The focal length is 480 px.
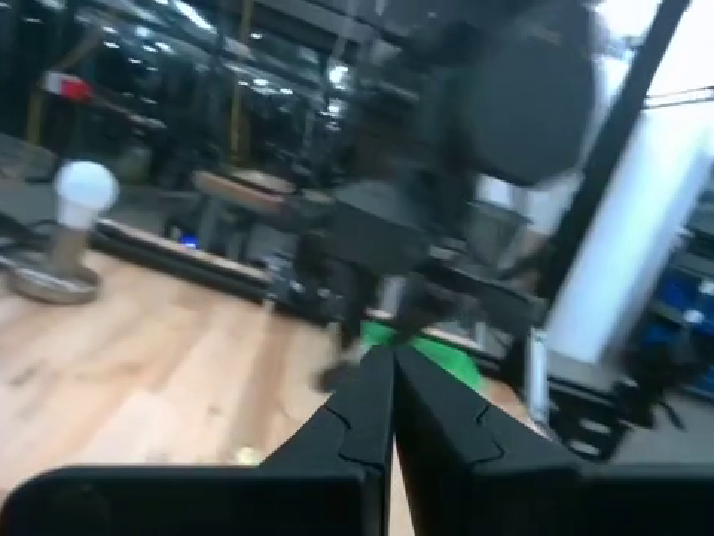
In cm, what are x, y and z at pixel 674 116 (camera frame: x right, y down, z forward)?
(224.4, -106.7, 340.5)

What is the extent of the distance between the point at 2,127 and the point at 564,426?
431.1 cm

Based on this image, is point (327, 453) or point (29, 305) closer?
point (327, 453)

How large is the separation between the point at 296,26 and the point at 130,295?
329.3 centimetres

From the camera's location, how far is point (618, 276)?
3.573 meters

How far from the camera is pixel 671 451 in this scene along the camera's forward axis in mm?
2809

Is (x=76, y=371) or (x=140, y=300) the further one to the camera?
(x=140, y=300)

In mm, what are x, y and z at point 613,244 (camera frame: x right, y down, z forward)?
(1883, -169, 3540)

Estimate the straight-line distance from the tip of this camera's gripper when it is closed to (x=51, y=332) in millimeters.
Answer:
482

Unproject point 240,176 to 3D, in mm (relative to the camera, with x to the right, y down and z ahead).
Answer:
(-520, -406, 2140)

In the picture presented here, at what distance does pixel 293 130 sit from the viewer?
349.8 centimetres

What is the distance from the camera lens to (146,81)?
11.368 ft

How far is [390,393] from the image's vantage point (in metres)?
0.079

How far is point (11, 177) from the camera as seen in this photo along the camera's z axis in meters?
3.346

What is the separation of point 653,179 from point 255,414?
3824 millimetres

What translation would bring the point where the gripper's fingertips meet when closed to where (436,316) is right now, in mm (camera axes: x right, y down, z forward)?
(40, 10, 188)

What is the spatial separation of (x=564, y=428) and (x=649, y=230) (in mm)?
3302

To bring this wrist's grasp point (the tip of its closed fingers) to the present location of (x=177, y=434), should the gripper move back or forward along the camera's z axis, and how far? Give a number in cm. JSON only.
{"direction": "forward", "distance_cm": 28.6}

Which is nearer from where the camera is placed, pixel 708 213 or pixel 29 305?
pixel 29 305

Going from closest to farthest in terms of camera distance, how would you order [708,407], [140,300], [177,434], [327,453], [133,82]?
[327,453] < [177,434] < [140,300] < [133,82] < [708,407]

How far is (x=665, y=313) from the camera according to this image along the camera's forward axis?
12.004 ft

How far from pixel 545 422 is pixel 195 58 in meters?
3.546

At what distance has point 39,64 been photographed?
3.480m

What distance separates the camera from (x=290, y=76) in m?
3.451

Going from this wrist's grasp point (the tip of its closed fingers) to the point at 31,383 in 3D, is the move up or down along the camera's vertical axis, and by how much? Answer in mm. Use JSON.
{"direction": "down", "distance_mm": 76}

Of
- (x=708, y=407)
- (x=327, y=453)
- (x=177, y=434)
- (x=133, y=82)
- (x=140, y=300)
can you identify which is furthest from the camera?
(x=708, y=407)

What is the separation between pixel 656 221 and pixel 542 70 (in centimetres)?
391.5
